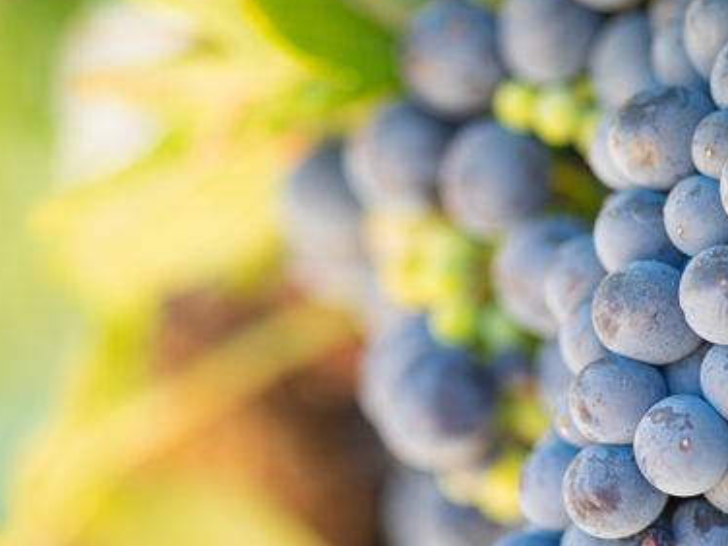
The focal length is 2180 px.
**Camera-to-spot at pixel [26, 395] range (cm)?**
36.0 centimetres

**In this photo, does the green leaf near [326, 31] lie less than 13 centimetres from the point the shot was taken from?**
nope

**I'd like the distance from the camera to the blurred leaf near [167, 223]. Give it in cm.**
33.5 centimetres

**Determine the additional camera distance of the single round grape near [452, 59] over the spot at pixel [630, 347]. Give it in cm.**
4.5 centimetres

**What distance is the spot at pixel [130, 399] from the camera at (cm)?**
37.2 centimetres

